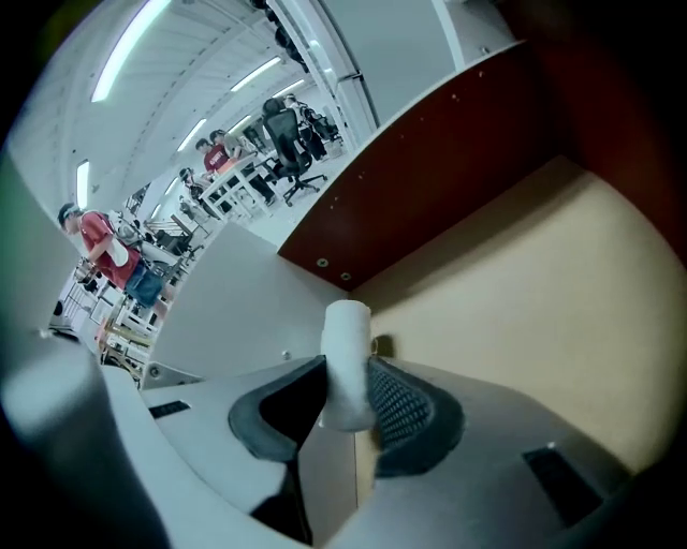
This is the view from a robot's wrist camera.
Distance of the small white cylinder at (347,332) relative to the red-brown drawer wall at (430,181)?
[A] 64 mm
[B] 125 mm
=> [B] 125 mm
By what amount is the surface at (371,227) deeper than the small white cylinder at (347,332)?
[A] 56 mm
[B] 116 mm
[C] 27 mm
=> [C] 27 mm
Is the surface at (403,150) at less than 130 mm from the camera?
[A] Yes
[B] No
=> [A] Yes
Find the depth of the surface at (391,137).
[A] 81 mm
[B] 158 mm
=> [A] 81 mm
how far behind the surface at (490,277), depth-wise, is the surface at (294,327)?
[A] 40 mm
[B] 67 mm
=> [A] 40 mm
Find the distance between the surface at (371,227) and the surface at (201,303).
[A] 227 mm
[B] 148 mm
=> [B] 148 mm
